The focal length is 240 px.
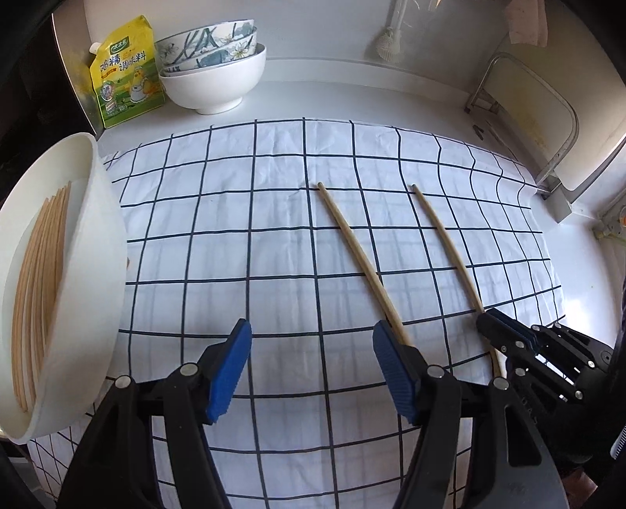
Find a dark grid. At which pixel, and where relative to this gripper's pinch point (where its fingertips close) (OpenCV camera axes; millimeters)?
[243, 255], offset (-49, -40, 36)

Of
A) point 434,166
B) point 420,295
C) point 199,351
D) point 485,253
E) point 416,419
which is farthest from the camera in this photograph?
point 434,166

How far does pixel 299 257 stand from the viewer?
170mm

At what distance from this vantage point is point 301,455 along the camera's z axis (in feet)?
0.375

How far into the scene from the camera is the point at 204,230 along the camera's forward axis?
172 millimetres

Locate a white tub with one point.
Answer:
(102, 243)

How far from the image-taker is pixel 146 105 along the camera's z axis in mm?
246

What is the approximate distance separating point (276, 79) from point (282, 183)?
0.778 feet

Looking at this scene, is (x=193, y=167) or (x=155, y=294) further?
(x=193, y=167)

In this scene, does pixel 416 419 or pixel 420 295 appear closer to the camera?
pixel 416 419

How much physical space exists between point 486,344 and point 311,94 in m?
0.362

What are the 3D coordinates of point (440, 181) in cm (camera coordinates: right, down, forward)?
(13.5, -8.6, 21.7)

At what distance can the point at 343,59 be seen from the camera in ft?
0.882

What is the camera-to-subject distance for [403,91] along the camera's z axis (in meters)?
0.314

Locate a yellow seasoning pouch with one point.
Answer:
(125,74)

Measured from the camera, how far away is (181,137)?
198 mm

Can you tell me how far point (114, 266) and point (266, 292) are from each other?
11.1 cm

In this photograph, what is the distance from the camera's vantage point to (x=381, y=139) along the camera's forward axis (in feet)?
0.675

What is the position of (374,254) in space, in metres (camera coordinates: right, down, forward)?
(0.047, -0.006, 0.177)

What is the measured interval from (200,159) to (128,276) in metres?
0.125

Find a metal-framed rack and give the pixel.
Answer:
(548, 129)
